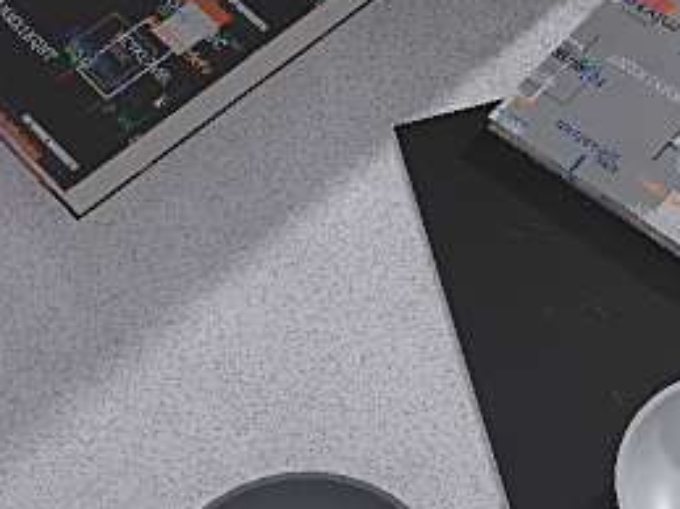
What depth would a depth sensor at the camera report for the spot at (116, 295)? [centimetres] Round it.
78 cm
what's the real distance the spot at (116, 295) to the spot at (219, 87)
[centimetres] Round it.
11 cm
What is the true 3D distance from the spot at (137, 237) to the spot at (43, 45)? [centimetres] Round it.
11 cm
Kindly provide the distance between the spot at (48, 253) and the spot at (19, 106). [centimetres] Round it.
7 cm
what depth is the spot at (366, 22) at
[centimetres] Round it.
84 cm
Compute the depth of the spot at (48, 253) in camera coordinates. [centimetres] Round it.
79 cm
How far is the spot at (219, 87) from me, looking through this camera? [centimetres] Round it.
81 cm
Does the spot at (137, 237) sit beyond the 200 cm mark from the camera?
nope
